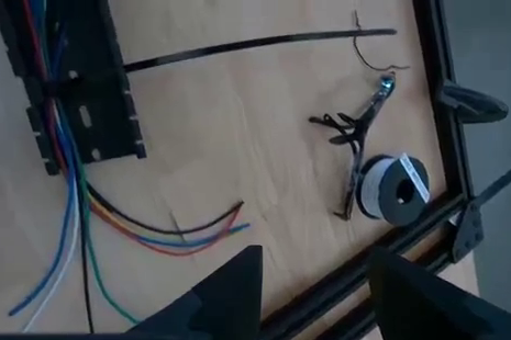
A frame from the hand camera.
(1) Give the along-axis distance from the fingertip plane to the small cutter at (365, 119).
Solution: The small cutter at (365, 119): 25 centimeters.
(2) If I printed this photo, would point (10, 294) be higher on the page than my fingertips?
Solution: No.
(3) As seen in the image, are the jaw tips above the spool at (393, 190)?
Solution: No.
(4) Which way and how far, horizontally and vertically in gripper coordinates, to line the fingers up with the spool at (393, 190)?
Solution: Aligning the claw with the spool at (393, 190) in the gripper's own frame takes 10 centimeters right and 6 centimeters down.
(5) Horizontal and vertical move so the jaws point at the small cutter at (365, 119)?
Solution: 7 centimeters right and 1 centimeter up.
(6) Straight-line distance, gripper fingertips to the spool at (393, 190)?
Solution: The fingertips are 25 centimeters from the spool at (393, 190).
